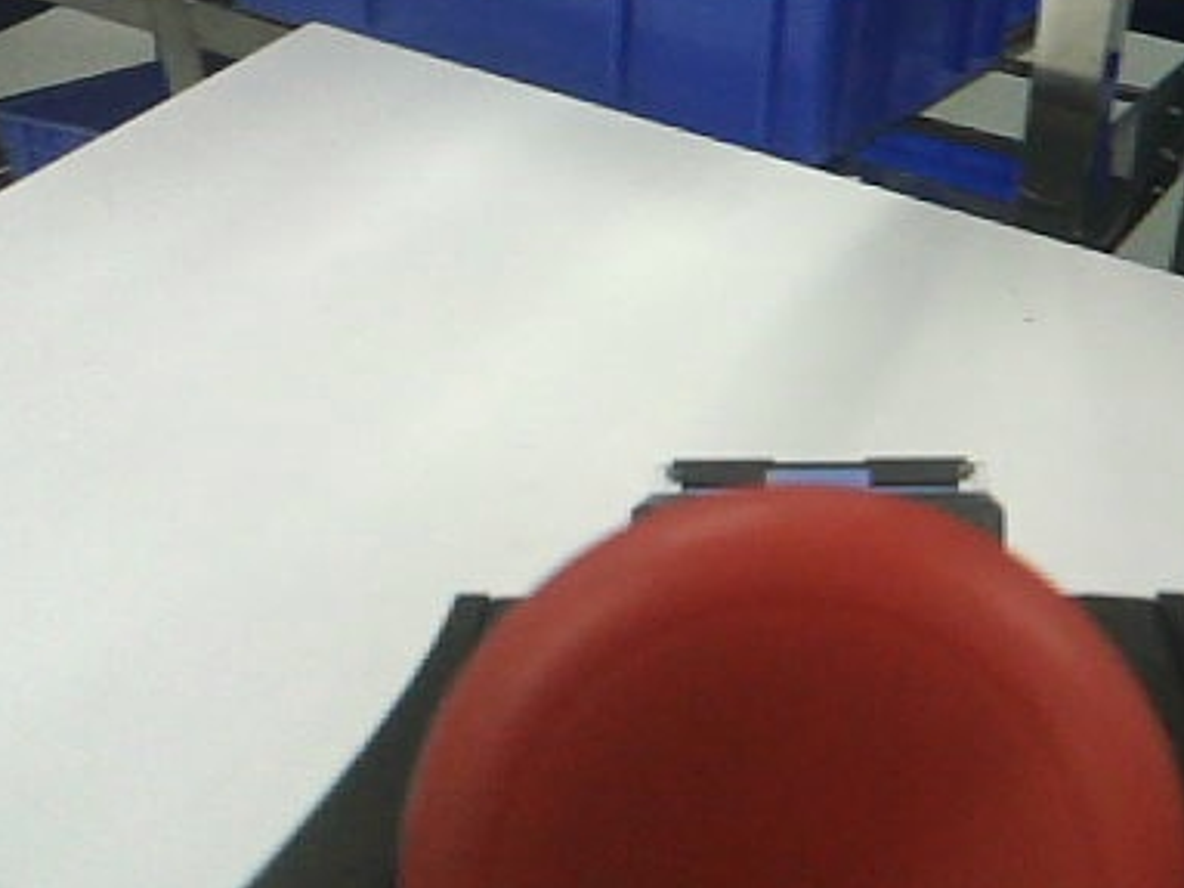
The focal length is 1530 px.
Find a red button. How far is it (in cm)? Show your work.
Position in the image: (796, 806)
Edge pixels: (415, 790), (1179, 790)
Span in the image = 1179 − 415 = 764 px
Actual span ≈ 3.8 cm
Depth = focal length × actual span ÷ span in the image = 1530 × 3.8 ÷ 764 = 7.6 cm
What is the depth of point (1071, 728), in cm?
7.6
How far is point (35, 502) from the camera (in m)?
0.57
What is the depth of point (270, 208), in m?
0.73
